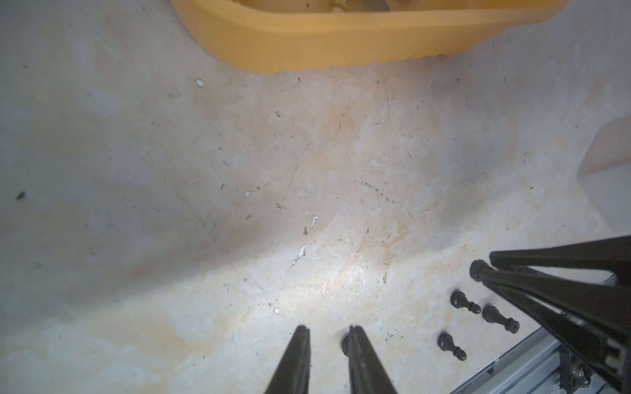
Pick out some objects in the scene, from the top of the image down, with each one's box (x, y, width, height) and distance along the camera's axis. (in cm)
1. black chess piece: [450, 290, 31, 24], 20.9 cm
2. black chess piece: [438, 332, 29, 29], 20.8 cm

